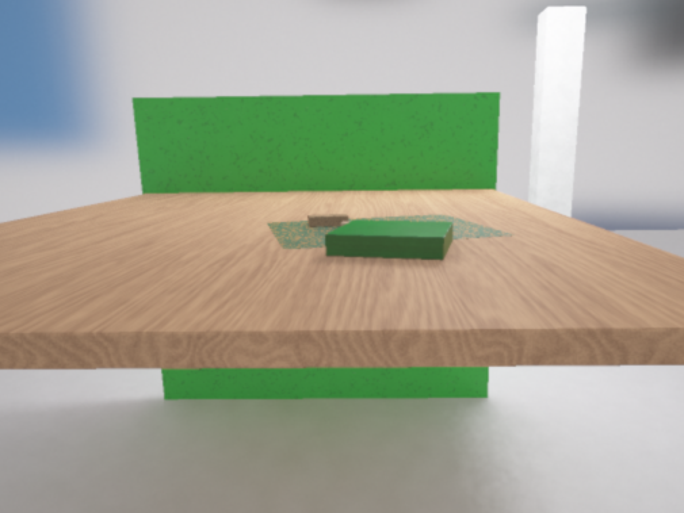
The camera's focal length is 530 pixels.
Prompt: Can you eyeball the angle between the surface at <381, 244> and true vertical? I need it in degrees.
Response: 0 degrees

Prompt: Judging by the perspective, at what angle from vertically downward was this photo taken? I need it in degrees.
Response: 79 degrees

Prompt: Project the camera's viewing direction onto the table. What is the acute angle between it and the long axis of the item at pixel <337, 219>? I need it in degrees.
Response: 82 degrees

